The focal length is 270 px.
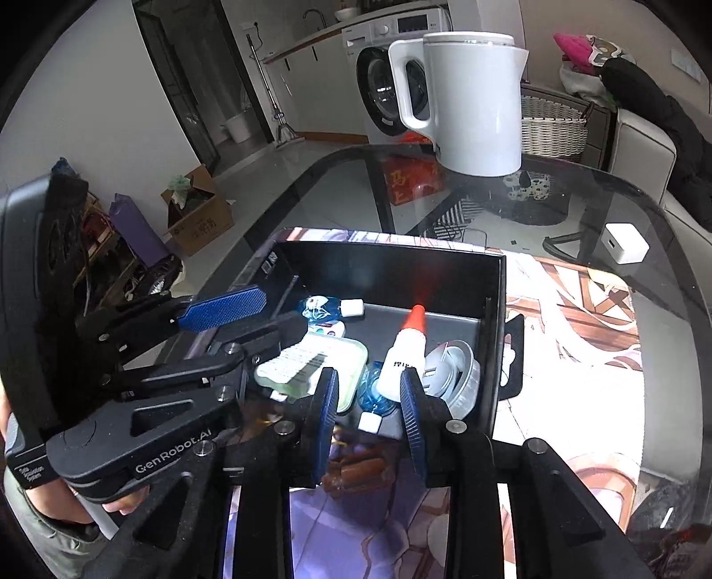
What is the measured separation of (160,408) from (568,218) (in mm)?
402

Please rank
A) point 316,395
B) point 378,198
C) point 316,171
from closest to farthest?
1. point 316,395
2. point 378,198
3. point 316,171

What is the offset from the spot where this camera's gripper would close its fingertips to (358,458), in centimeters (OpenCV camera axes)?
(-0.7, 5.1, 1.4)

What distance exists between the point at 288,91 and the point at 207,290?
2201 mm

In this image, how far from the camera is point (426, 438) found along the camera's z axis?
3.01 inches

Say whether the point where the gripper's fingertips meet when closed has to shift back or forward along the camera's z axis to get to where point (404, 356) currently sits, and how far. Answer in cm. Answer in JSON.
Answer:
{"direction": "forward", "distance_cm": 3.8}

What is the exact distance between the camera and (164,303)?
0.128m

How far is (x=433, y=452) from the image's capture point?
7.2 cm

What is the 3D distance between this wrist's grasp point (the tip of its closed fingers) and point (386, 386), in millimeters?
32

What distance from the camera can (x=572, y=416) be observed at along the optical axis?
0.471 feet

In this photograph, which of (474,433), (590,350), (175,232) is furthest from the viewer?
(175,232)

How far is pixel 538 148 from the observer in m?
0.609

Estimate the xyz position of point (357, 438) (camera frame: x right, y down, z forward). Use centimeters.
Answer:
(-0.7, 7.9, 15.2)

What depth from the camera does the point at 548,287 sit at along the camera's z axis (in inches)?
8.24

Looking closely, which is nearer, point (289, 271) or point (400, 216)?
point (289, 271)

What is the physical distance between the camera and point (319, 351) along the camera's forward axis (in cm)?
19.3

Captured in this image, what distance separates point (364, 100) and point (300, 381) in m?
1.448

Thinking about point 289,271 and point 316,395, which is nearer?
point 316,395

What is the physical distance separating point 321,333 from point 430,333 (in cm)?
8.3

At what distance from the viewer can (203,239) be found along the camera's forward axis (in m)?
1.249

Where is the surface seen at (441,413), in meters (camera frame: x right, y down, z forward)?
(0.025, 0.036, 0.087)

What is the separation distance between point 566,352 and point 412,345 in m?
0.128

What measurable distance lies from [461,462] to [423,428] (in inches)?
0.75

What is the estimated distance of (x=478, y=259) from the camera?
0.158m

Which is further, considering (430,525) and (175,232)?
(175,232)

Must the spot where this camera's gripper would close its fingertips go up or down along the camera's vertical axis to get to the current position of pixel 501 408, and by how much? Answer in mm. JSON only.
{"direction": "down", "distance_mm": 32}

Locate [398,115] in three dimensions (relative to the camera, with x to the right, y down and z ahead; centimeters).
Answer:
(13.9, -91.9, 105.4)
